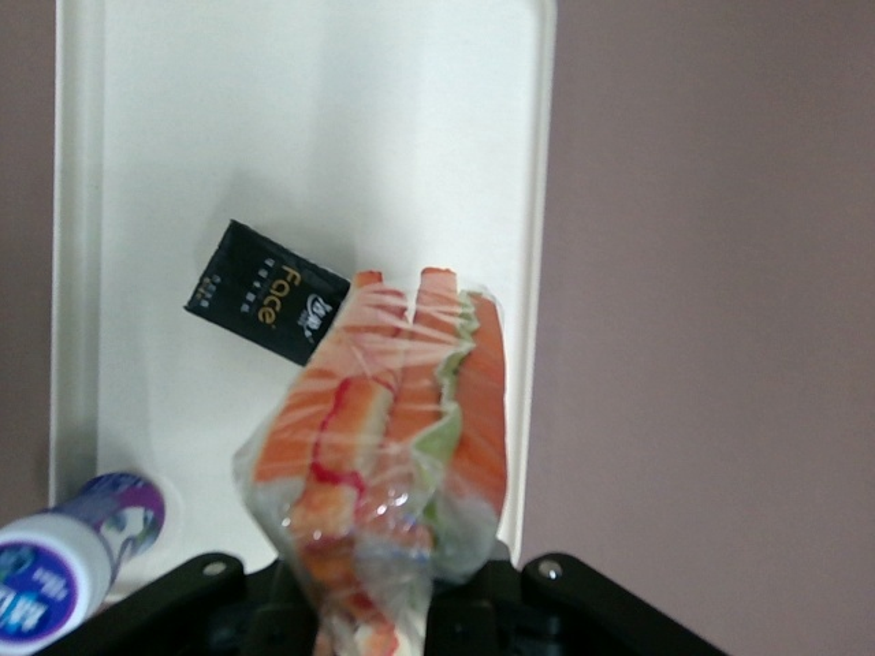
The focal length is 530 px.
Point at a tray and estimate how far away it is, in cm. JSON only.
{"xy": [205, 151], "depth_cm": 29.5}
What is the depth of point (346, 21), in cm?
30.0
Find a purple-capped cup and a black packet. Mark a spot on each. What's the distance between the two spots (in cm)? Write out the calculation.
Purple-capped cup: pixel (77, 554), depth ~ 22.5 cm
Black packet: pixel (267, 310), depth ~ 27.6 cm
Difference across the image ~ 12.5 cm
Depth difference = 27.6 - 22.5 = 5.1 cm
Distance = sqrt(difference across the image**2 + depth difference**2) = sqrt(12.5**2 + 5.1**2) = 13.5 cm
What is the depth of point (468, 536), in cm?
10.7
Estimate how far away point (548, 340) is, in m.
0.323
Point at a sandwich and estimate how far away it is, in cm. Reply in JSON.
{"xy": [397, 425], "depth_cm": 11.6}
